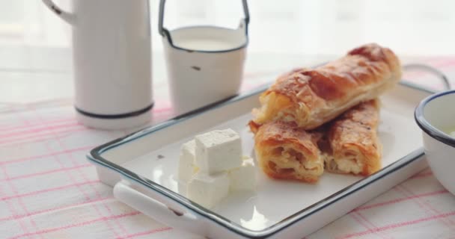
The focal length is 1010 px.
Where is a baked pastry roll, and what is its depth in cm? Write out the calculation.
Location: (329, 87)
Endpoints: (254, 117), (398, 60)
Apparent span = sqrt((398 - 254)^2 + (117 - 60)^2) = 155 px
Physical span: about 10.7 cm
Distance = focal length * physical span / apparent span = 1010 * 10.7 / 155 = 69.7 cm
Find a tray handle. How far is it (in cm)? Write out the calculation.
Location: (158, 208)
Endpoints: (114, 187), (203, 230)
Apparent span = sqrt((203 - 114)^2 + (230 - 187)^2) = 99 px
Physical span: about 5.9 cm
Distance = focal length * physical span / apparent span = 1010 * 5.9 / 99 = 60.2 cm
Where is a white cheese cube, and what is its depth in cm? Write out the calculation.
Location: (218, 151)
Endpoints: (196, 158), (241, 143)
Apparent span = sqrt((241 - 196)^2 + (158 - 143)^2) = 47 px
Physical span: about 2.9 cm
Distance = focal length * physical span / apparent span = 1010 * 2.9 / 47 = 62.3 cm
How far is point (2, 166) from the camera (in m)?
0.69
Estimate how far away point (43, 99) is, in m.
0.79
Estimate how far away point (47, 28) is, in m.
0.83
